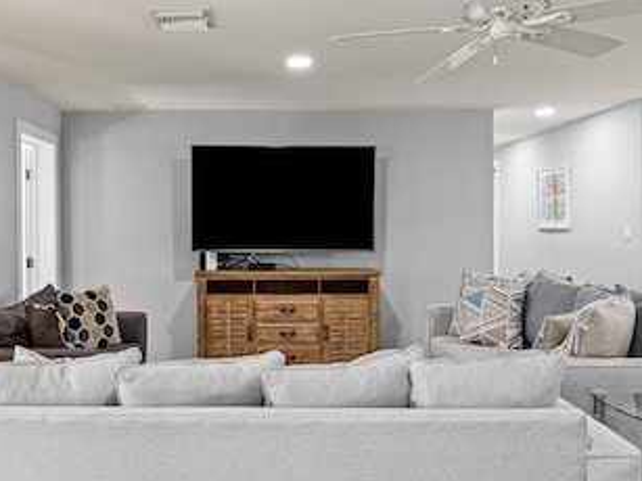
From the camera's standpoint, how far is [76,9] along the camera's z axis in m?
3.48

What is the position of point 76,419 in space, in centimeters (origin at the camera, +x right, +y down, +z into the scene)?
(-71, 52, 223)

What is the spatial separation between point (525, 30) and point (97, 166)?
175 inches

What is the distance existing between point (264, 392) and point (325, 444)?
0.28m

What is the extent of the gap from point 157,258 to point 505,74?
3194 millimetres

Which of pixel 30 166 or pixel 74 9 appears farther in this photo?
pixel 30 166

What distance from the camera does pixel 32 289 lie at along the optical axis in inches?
243

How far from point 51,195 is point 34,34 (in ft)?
8.73

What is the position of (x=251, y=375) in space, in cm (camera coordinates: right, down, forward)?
(-22, 42, 244)

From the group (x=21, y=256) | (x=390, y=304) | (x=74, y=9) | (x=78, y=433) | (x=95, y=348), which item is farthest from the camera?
(x=390, y=304)

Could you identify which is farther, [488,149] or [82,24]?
[488,149]

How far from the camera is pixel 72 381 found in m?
2.37

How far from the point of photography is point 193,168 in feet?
21.2

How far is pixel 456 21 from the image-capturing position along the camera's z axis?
12.7 feet

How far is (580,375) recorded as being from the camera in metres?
3.61

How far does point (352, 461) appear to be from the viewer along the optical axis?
89.0 inches

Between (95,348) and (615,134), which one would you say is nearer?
(95,348)

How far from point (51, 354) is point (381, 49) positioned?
94.2 inches

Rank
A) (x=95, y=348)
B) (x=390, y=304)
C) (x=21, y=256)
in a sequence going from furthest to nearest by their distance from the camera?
(x=390, y=304)
(x=21, y=256)
(x=95, y=348)

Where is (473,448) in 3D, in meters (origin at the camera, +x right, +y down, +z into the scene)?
(0.43, 0.59, 2.28)

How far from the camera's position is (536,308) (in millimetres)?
4858

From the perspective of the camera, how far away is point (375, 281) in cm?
628

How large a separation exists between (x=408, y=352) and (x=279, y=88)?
3.45 metres
